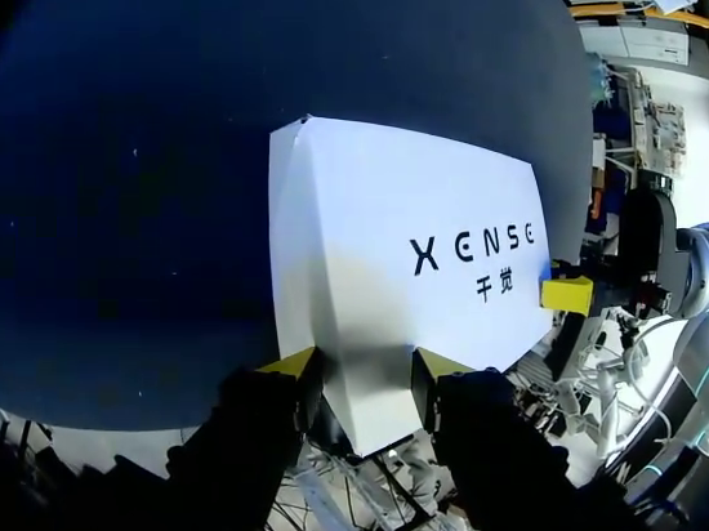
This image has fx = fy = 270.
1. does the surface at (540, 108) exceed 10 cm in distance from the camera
yep
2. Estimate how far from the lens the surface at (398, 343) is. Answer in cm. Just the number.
10.7
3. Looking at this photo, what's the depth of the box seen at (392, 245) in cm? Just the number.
10.4
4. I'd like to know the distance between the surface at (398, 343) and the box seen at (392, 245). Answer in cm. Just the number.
4.0
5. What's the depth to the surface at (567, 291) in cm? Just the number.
14.2
